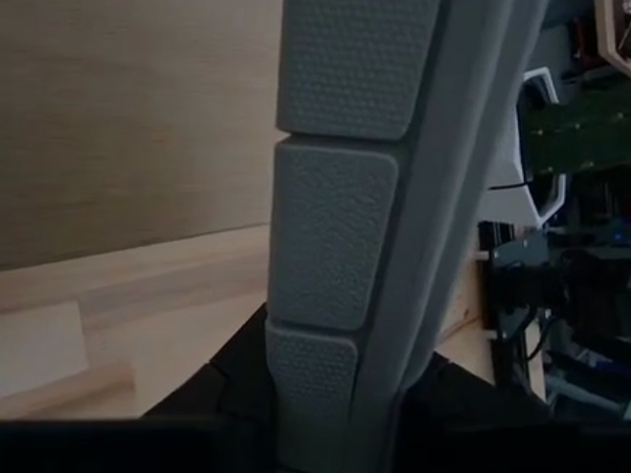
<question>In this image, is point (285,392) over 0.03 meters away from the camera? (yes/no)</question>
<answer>Yes.</answer>
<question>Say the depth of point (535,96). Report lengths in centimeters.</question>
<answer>45.1 centimeters.</answer>
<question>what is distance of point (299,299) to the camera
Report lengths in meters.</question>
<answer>0.065 meters.</answer>
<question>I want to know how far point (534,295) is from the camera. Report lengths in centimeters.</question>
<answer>64.3 centimeters.</answer>
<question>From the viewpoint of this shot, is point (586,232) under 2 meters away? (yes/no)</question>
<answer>No.</answer>
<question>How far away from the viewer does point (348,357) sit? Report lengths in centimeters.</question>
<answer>6.7 centimeters.</answer>
